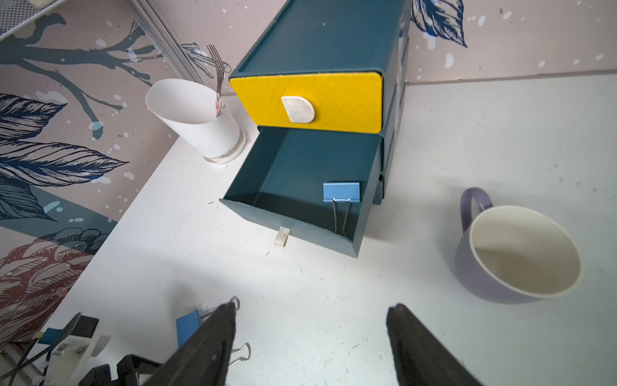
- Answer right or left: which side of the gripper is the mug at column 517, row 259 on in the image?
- right
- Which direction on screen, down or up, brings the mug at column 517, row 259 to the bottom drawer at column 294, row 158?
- up
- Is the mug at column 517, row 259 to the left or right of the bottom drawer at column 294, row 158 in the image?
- right
